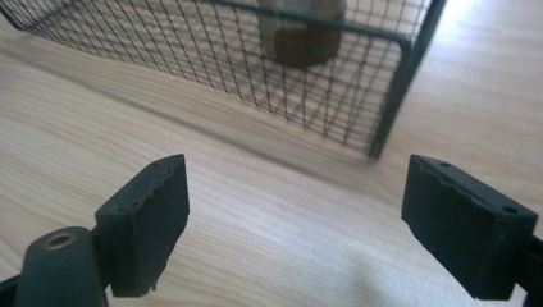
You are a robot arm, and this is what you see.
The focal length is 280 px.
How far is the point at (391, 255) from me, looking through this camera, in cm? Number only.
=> 13.5
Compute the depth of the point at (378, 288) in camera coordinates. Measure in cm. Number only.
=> 12.7
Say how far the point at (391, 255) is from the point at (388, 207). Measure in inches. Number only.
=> 1.0
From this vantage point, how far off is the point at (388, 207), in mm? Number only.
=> 149
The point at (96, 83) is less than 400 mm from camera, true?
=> Yes.
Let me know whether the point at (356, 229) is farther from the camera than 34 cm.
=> No.
